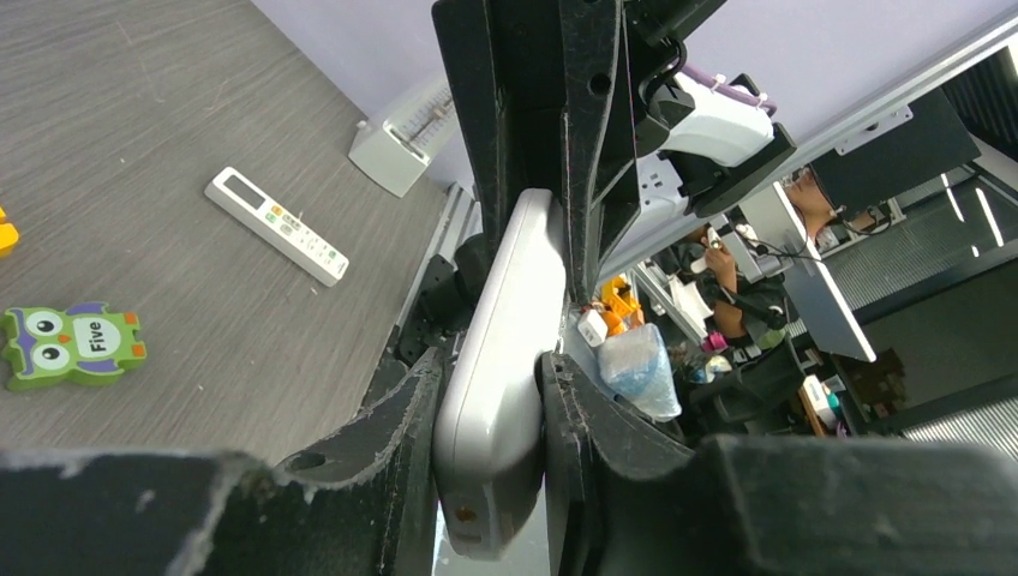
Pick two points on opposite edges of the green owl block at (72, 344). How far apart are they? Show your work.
Actual span ≈ 4.9 cm
Edge pixels: (71, 307), (74, 381)
Span in the image = √((74 - 71)² + (381 - 307)²) = 74 px
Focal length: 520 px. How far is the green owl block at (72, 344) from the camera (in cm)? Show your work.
Distance from the camera = focal length · actual span / span in the image = 520 · 4.9 / 74 = 34.4 cm
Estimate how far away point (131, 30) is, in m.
0.516
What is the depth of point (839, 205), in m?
0.919
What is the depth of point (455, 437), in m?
0.106
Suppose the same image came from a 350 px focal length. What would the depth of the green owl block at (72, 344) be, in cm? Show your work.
Distance from the camera = focal length · actual span / span in the image = 350 · 4.9 / 74 = 23.2 cm
